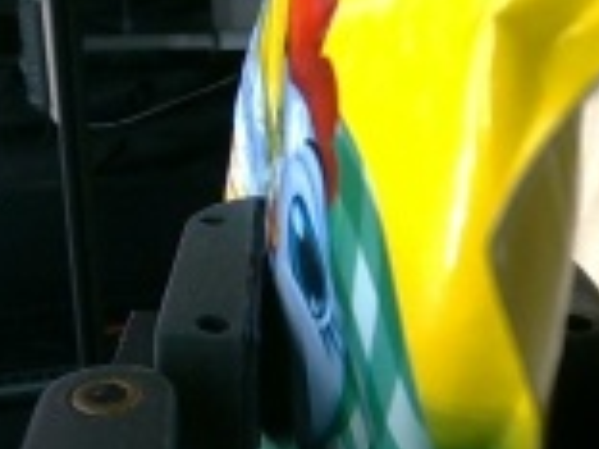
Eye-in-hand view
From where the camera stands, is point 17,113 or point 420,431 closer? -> point 420,431
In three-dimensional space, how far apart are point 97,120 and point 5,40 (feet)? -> 0.9
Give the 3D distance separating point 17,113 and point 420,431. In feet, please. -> 6.0
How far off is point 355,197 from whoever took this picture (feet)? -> 0.2
